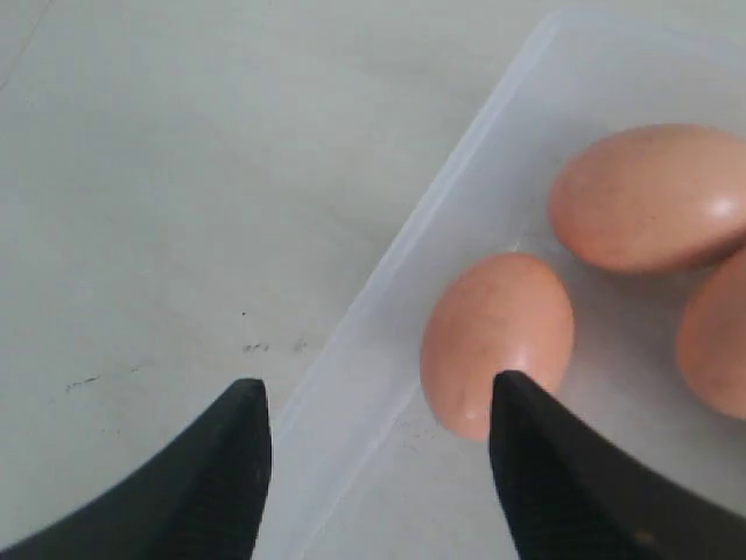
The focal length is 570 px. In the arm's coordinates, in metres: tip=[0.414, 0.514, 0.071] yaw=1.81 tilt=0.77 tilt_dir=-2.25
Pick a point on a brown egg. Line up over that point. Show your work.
Brown egg: at (500, 343)
Where the gripper would land: (462, 414)
Error right in the picture ≈ 0.013 m
Error up in the picture ≈ 0.019 m
Picture right, in the arm's axes = (cos(yaw), sin(yaw)) = (cos(1.81), sin(1.81)) = (-0.237, 0.972)
Picture up, in the arm's axes = (-sin(yaw), cos(yaw)) = (-0.972, -0.237)
Move = error right × picture right + error up × picture up = 0.013 × (-0.237, 0.972) + 0.019 × (-0.972, -0.237) = (-0.022, 0.008) m
Target = tip + move = (0.414, 0.514) + (-0.022, 0.008) = (0.392, 0.522) m
Length of the move = √((-0.022)² + 0.008²) = 0.023 m
Lined up before the move (within 0.02 m)? 0.023 ≥ 0.02, so no
